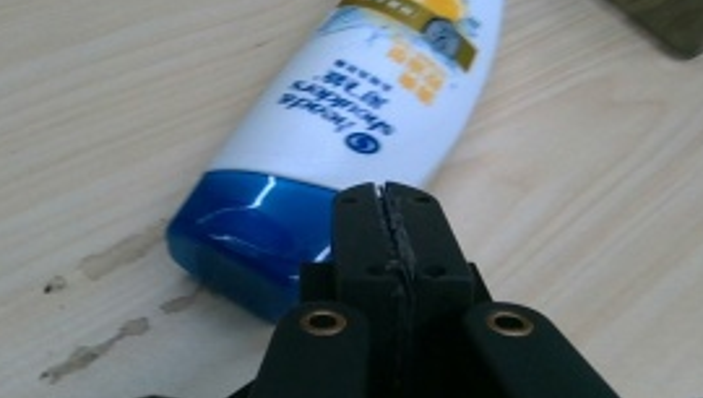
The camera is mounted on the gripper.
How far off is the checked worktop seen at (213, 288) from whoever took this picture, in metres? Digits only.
checked worktop not found
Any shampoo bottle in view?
yes
